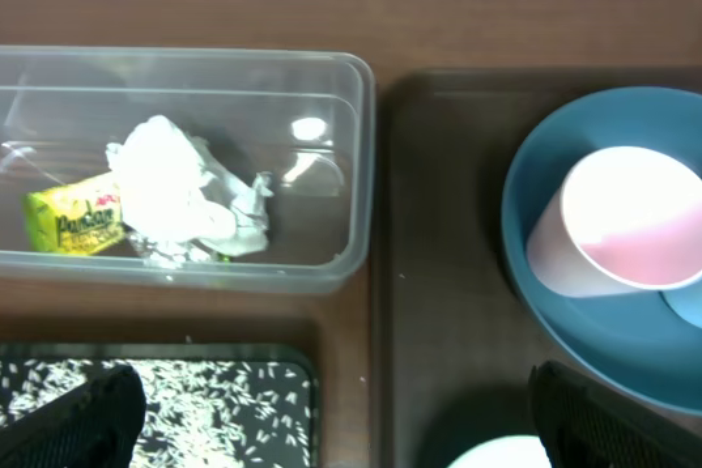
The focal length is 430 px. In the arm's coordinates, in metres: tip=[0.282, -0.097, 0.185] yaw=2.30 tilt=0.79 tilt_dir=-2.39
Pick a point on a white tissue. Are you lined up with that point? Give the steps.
White tissue: at (188, 203)
Where the gripper would land if lowered vertically: (337, 384)
Offset right in the picture: about -0.088 m
Offset up in the picture: about 0.101 m
Picture right, in the arm's axes = (cos(yaw), sin(yaw)) = (cos(2.30), sin(2.30)) = (-0.666, 0.746)
Picture up, in the arm's axes = (-sin(yaw), cos(yaw)) = (-0.746, -0.666)
Move = offset right * picture right + offset up * picture up = -0.088 * (-0.666, 0.746) + 0.101 * (-0.746, -0.666) = (-0.017, -0.133) m
Target = tip + move = (0.282, -0.097) + (-0.017, -0.133) = (0.265, -0.230) m
Distance to move = sqrt((-0.017)^2 + (-0.133)^2) = 0.134 m
Lined up (within 0.02 m)? 0.134 >= 0.02, so no
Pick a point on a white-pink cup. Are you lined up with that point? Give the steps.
White-pink cup: at (626, 237)
Where the gripper would land if lowered vertically: (337, 384)
Offset right in the picture: about 0.180 m
Offset up in the picture: about 0.087 m
Picture right, in the arm's axes = (cos(yaw), sin(yaw)) = (cos(2.30), sin(2.30)) = (-0.666, 0.746)
Picture up, in the arm's axes = (-sin(yaw), cos(yaw)) = (-0.746, -0.666)
Move = offset right * picture right + offset up * picture up = 0.180 * (-0.666, 0.746) + 0.087 * (-0.746, -0.666) = (-0.185, 0.076) m
Target = tip + move = (0.282, -0.097) + (-0.185, 0.076) = (0.097, -0.021) m
Distance to move = sqrt((-0.185)^2 + 0.076^2) = 0.200 m
Lined up (within 0.02 m)? 0.200 >= 0.02, so no
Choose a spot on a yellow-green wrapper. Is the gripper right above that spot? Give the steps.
Yellow-green wrapper: at (72, 211)
Where the gripper would land if lowered vertically: (337, 384)
Offset right in the picture: about -0.193 m
Offset up in the picture: about 0.117 m
Picture right, in the arm's axes = (cos(yaw), sin(yaw)) = (cos(2.30), sin(2.30)) = (-0.666, 0.746)
Picture up, in the arm's axes = (-sin(yaw), cos(yaw)) = (-0.746, -0.666)
Move = offset right * picture right + offset up * picture up = -0.193 * (-0.666, 0.746) + 0.117 * (-0.746, -0.666) = (0.041, -0.222) m
Target = tip + move = (0.282, -0.097) + (0.041, -0.222) = (0.323, -0.319) m
Distance to move = sqrt(0.041^2 + (-0.222)^2) = 0.226 m
Lined up (within 0.02 m)? 0.226 >= 0.02, so no
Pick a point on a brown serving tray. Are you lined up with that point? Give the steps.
Brown serving tray: at (462, 341)
Where the gripper would land if lowered vertically: (337, 384)
Offset right in the picture: about 0.082 m
Offset up in the picture: about 0.027 m
Picture right, in the arm's axes = (cos(yaw), sin(yaw)) = (cos(2.30), sin(2.30)) = (-0.666, 0.746)
Picture up, in the arm's axes = (-sin(yaw), cos(yaw)) = (-0.746, -0.666)
Move = offset right * picture right + offset up * picture up = 0.082 * (-0.666, 0.746) + 0.027 * (-0.746, -0.666) = (-0.075, 0.043) m
Target = tip + move = (0.282, -0.097) + (-0.075, 0.043) = (0.207, -0.054) m
Distance to move = sqrt((-0.075)^2 + 0.043^2) = 0.086 m
Lined up (within 0.02 m)? 0.086 >= 0.02, so no
